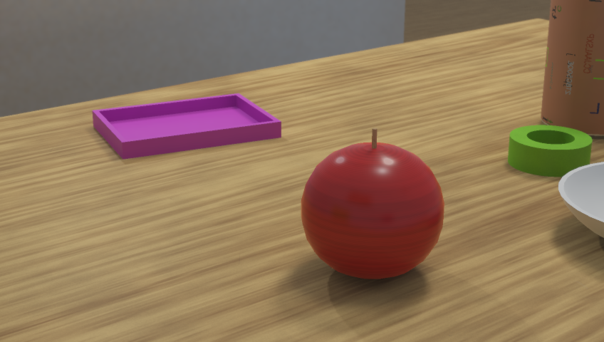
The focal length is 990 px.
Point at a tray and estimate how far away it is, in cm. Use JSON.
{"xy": [184, 125], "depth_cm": 75.4}
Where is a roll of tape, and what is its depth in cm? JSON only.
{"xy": [548, 155], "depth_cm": 65.5}
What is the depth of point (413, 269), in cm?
52.5
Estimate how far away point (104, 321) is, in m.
0.470
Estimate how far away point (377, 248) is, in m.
0.480
